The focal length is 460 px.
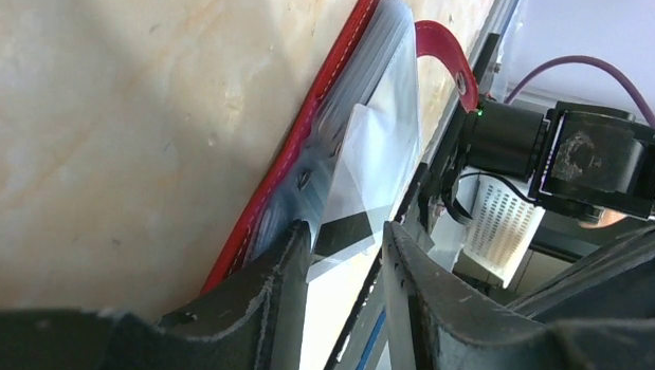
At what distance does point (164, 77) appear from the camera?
8.4cm

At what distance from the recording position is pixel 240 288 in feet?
0.298

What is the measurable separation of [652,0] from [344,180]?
60.1 centimetres

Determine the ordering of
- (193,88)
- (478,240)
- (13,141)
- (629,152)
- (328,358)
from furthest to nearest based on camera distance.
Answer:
(478,240)
(629,152)
(328,358)
(193,88)
(13,141)

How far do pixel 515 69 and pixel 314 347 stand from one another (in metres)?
0.621

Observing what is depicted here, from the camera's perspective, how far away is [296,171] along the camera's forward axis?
0.135m

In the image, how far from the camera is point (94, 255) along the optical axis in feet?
0.271

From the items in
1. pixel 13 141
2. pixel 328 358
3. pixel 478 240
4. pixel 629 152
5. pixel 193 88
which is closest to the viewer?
pixel 13 141

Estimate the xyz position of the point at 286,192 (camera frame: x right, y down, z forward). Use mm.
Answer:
(-12, 2, 133)

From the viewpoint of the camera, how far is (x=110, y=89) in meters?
0.074

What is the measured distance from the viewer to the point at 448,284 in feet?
0.300

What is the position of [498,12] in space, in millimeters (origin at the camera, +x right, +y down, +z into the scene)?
(169, -170, 438)

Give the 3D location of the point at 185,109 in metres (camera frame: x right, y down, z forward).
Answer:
(-0.028, -0.015, 0.091)

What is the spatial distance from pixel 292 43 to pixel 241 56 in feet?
0.071

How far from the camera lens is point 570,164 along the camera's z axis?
336 mm

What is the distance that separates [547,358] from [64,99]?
6.9 cm

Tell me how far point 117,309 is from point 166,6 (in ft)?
0.193

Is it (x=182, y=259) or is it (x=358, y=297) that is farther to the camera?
(x=358, y=297)

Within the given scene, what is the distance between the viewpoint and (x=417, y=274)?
9.7cm

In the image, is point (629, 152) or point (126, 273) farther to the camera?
point (629, 152)

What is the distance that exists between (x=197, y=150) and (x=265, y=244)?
0.135ft

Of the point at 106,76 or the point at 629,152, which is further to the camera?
the point at 629,152

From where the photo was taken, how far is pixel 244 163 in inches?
4.61
